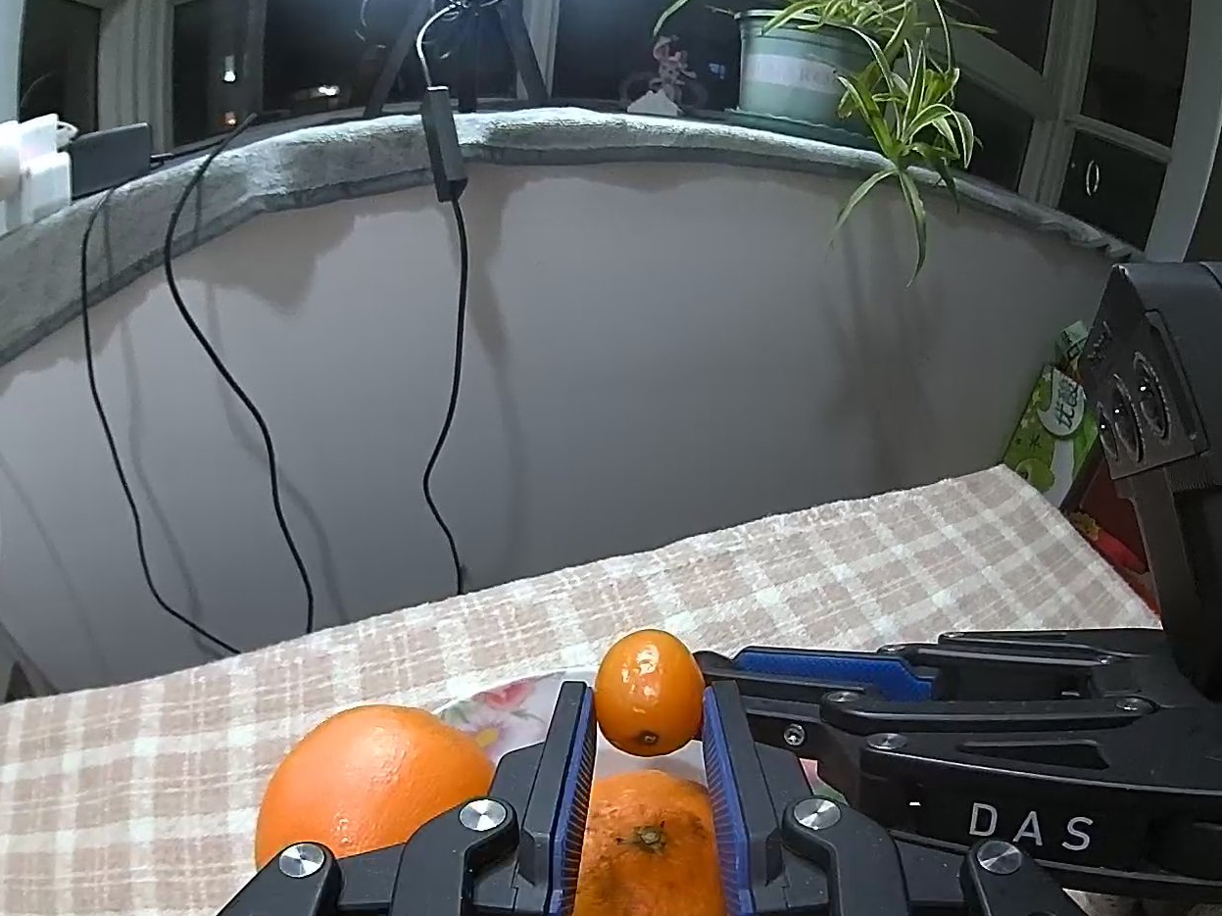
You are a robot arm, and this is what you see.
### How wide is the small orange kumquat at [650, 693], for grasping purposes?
2 centimetres

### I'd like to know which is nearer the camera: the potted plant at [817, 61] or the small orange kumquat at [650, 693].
The small orange kumquat

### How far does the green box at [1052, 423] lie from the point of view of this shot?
67 centimetres

